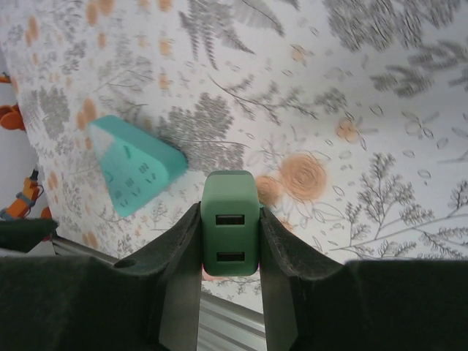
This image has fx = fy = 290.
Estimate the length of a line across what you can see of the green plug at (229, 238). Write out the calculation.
Physical span ≈ 5.0 cm
Opposite edges: (229, 171), (229, 276)
Span in the image = 276 − 171 = 105 px
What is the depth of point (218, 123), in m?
0.278
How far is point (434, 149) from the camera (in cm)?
17.0
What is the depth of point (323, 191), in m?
0.224
